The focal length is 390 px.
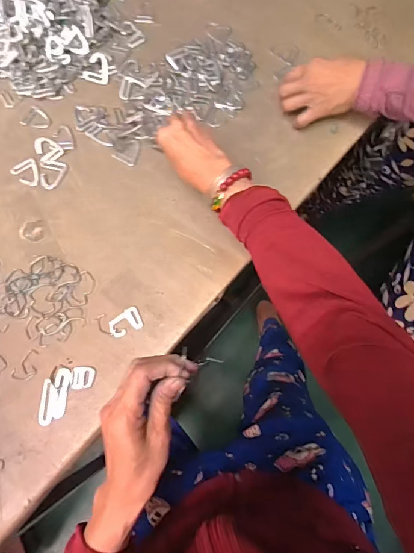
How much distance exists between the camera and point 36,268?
0.542 metres

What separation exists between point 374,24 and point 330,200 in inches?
20.29

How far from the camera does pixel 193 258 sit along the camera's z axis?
546 mm

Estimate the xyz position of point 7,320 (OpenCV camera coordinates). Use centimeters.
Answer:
(-26.5, 5.9, 52.4)

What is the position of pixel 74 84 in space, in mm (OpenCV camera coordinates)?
(-209, -303, 622)

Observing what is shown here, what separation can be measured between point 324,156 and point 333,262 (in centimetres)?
25.7

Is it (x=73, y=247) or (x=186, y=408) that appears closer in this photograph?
(x=73, y=247)

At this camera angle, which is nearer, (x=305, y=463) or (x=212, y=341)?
(x=305, y=463)

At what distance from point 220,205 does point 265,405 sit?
435mm

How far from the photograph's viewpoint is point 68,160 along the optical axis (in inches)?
23.01

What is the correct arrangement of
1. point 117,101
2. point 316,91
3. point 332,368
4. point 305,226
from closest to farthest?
point 332,368 < point 305,226 < point 316,91 < point 117,101

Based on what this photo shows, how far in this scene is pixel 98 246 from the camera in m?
0.549

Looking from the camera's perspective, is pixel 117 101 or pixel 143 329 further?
pixel 117 101

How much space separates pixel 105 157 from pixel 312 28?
408 millimetres

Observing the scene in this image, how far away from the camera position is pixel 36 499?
472 mm

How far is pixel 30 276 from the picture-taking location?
1.768 ft

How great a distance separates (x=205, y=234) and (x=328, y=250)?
0.697 feet

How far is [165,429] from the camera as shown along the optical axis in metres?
0.324

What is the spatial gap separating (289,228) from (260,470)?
355 mm

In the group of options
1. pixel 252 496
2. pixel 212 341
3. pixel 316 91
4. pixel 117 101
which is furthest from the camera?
pixel 212 341

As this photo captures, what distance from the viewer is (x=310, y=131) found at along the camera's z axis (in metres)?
0.598

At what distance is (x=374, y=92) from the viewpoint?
0.516 meters

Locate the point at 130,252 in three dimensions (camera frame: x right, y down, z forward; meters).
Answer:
(-0.107, -0.034, 0.547)
